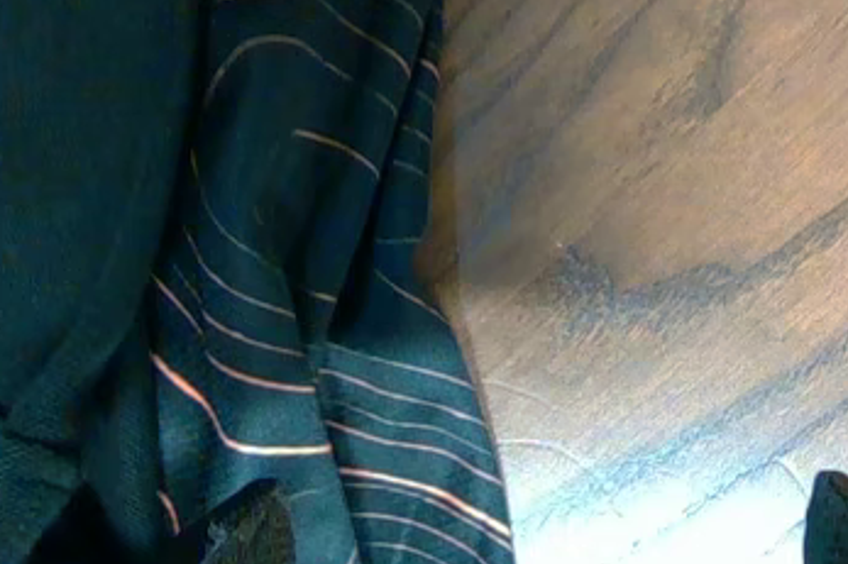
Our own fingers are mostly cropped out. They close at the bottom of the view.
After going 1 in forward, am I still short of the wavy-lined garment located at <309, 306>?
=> yes
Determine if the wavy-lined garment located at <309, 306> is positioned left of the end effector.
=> yes
